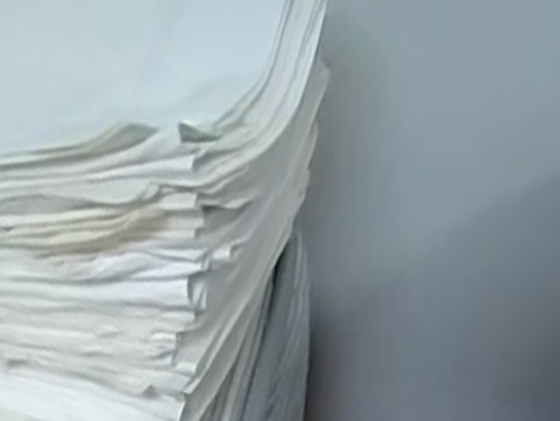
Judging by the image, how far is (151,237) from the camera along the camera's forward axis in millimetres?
395

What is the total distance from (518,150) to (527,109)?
57 mm

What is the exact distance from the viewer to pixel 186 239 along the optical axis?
1.294ft

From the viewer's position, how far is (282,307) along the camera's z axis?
2.027 ft

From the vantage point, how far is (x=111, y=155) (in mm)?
371

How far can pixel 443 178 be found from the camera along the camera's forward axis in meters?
0.677

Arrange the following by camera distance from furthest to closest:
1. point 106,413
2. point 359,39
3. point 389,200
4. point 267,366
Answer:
1. point 389,200
2. point 267,366
3. point 359,39
4. point 106,413

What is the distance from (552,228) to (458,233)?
71 millimetres

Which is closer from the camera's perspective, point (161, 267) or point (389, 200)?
point (161, 267)

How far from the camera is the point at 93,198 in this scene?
1.251 ft

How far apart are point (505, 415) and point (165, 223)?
2.412ft

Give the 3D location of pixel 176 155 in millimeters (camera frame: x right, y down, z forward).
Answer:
(-38, -20, 367)

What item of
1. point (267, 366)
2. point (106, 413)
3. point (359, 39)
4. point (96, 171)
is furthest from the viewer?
point (267, 366)

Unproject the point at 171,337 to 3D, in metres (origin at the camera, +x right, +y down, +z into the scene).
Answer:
(-0.046, 0.055, 0.423)

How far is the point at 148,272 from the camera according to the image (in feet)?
1.323

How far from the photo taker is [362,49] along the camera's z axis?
52.6cm

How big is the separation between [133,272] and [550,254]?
492 mm

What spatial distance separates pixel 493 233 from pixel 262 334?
0.833 feet

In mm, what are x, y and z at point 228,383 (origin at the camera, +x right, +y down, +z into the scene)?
(-27, 91, 522)

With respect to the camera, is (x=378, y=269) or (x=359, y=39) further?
(x=378, y=269)

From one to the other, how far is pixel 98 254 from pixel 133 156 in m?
0.053

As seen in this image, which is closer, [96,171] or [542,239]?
[96,171]

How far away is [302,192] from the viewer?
22.79 inches
